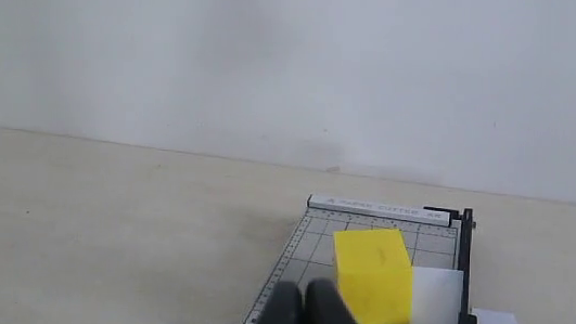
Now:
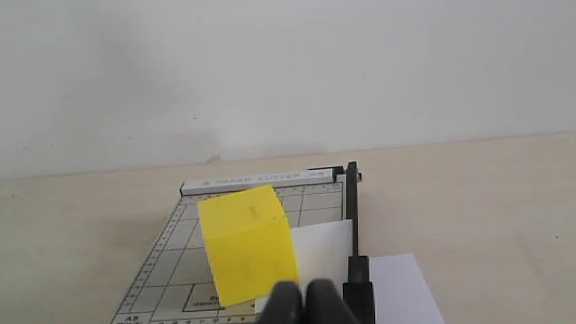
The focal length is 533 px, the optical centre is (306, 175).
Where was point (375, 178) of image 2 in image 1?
[486, 224]
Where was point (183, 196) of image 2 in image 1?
[309, 208]
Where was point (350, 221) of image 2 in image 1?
[462, 273]
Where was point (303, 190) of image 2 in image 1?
[418, 227]
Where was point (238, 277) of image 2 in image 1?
[359, 308]
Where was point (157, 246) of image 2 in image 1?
[286, 253]
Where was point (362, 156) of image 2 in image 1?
[475, 198]
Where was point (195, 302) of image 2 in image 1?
hidden
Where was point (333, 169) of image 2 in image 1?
[449, 213]
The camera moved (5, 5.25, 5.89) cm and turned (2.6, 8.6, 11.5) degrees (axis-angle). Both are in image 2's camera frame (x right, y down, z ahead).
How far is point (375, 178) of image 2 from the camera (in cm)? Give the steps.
Match in image 1: (486, 224)
Lens distortion: small
Corrected for the turn = (486, 224) rotated by (-2.6, -8.6, -11.5) degrees = (410, 218)
Disparity in y = 218 − 178 = 40 px
Pixels from centre = 218 − 175 = 43 px
Depth = (focal length × move down − pixels from centre × move ahead) / disparity = (533 × 5.25 − 43 × 5.89) / 40 = (2798.25 − 253.27) / 40 = 2544.98 / 40 = 63.6 cm
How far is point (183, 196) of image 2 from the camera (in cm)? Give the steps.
Match in image 1: (309, 208)
Lens distortion: small
Corrected for the turn = (309, 208) rotated by (-2.6, -8.6, -11.5) degrees = (238, 239)
Disparity in x = 238 − 183 = 55 px
Pixels from centre = 238 − 306 = -68 px
Depth = (focal length × move right − pixels from centre × move ahead) / disparity = (533 × 5 − (-68) × 5.89) / 55 = (2665 − (-400.52)) / 55 = 3065.52 / 55 = 55.7 cm
